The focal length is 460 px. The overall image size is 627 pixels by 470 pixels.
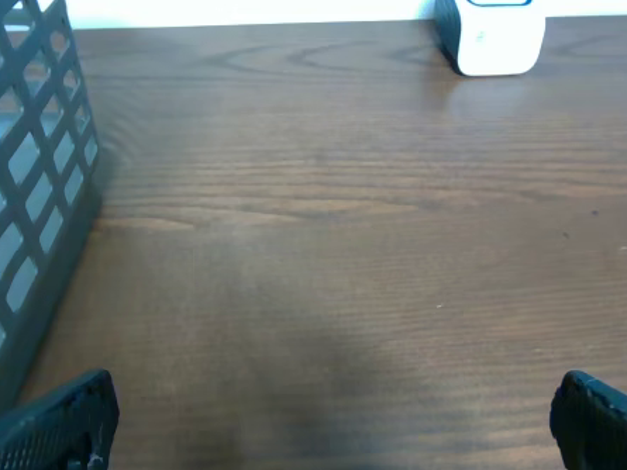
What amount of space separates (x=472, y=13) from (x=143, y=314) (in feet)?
1.272

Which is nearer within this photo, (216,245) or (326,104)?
(216,245)

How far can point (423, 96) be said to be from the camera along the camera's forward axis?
43.4 cm

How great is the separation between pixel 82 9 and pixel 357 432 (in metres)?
0.552

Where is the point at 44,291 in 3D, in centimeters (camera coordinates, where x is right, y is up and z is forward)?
(-14.1, -3.0, 24.5)

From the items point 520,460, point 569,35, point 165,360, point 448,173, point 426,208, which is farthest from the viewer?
point 569,35

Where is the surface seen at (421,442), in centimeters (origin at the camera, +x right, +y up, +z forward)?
(5.2, -9.9, 21.5)

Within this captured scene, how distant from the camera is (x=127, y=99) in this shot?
42.7cm

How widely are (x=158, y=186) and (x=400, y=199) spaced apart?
0.179 metres

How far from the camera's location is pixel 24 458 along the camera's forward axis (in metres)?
0.073

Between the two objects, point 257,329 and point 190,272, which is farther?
point 190,272

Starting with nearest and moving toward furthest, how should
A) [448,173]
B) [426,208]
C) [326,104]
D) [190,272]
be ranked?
[190,272] → [426,208] → [448,173] → [326,104]

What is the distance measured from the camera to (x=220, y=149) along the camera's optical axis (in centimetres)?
37.3

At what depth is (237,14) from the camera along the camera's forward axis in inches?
21.50

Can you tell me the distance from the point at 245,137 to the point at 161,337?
192mm

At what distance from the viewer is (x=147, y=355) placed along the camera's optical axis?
0.811ft

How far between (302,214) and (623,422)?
0.857 feet

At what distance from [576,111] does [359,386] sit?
1.143ft

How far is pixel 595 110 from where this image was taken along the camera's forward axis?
1.377ft

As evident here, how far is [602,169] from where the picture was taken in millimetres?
358

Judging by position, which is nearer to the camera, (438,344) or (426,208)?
(438,344)

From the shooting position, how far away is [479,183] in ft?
1.137

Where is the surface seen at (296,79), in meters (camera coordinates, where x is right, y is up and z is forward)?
(-0.017, 0.155, 0.455)
